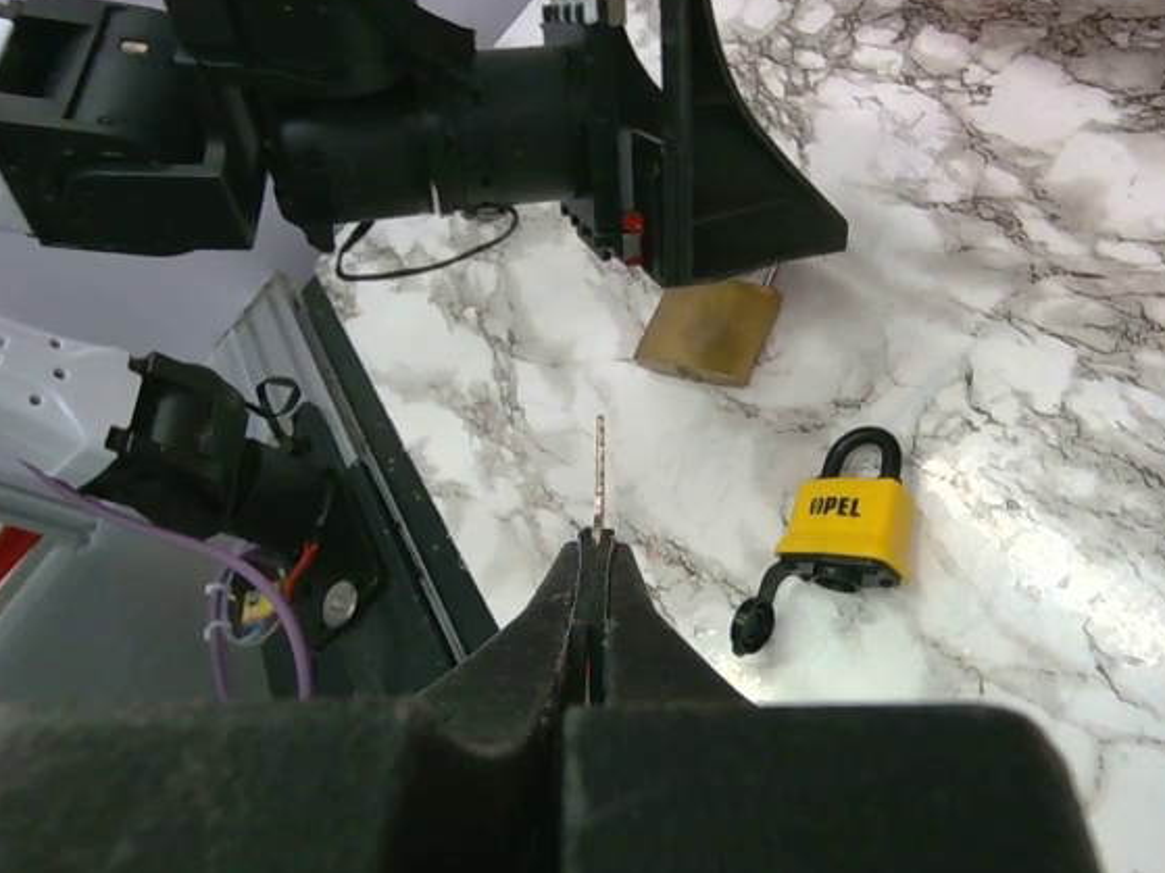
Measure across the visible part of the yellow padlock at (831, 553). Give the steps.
Real size ≈ 4.5 cm
Edge pixels: (785, 530), (893, 585)
Size in pixels = √((893 − 785)² + (585 − 530)²) = 121 px
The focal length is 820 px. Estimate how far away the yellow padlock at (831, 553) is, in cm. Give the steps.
Depth = focal length × real size ÷ size in pixels = 820 × 4.5 ÷ 121 = 30.5 cm
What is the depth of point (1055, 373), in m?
0.313
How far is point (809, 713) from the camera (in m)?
0.034
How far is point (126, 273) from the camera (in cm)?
68.1
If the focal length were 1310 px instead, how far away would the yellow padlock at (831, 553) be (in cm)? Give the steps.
Depth = focal length × real size ÷ size in pixels = 1310 × 4.5 ÷ 121 = 48.7 cm
